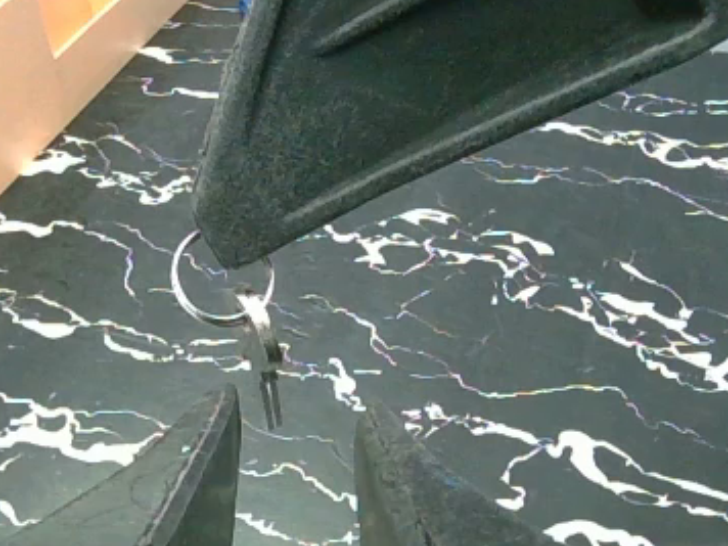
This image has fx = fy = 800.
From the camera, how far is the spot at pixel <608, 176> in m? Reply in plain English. About 0.448 meters from the camera.
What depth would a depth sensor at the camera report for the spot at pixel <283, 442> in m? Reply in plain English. Estimated at 0.321 meters.
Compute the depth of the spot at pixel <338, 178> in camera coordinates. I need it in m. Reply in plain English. That's 0.123 meters.
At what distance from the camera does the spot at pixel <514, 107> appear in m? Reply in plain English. It's 0.119 meters away.
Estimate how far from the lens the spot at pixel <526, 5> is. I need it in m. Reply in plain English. Close to 0.117 meters.
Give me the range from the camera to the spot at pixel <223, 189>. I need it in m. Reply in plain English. Its depth is about 0.122 meters.
